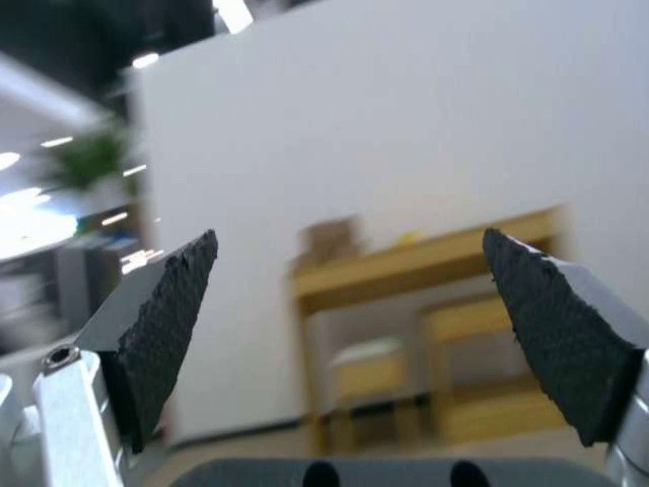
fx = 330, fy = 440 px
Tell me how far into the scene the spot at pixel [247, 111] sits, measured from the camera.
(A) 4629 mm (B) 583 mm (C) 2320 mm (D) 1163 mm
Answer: C
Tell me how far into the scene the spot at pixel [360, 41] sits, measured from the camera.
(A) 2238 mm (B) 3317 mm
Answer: A
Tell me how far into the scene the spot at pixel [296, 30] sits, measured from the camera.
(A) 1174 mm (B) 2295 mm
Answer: B
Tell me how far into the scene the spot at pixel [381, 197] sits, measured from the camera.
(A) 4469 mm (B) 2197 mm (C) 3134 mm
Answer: B
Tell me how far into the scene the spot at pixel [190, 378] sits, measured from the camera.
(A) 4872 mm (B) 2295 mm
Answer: B
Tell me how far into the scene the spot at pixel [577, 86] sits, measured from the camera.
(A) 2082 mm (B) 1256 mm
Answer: A
